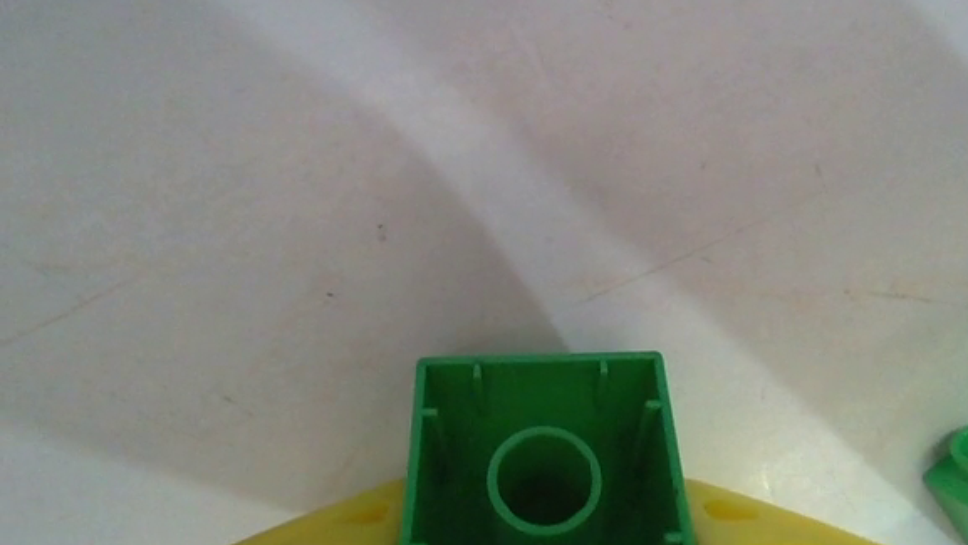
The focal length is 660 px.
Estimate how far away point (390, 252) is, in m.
0.091
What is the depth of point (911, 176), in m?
0.095
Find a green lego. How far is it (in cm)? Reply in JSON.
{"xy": [572, 460], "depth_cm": 8.0}
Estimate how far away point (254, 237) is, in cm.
9.0
